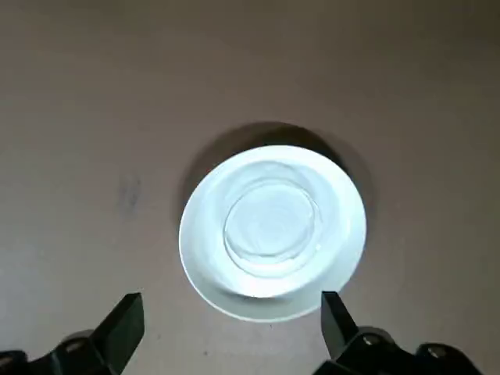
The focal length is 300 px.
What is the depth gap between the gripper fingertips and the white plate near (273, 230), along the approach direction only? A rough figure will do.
156 mm.
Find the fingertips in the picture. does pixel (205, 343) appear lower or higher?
Lower.
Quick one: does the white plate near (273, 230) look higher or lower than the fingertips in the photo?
Higher.
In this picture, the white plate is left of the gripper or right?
Right.
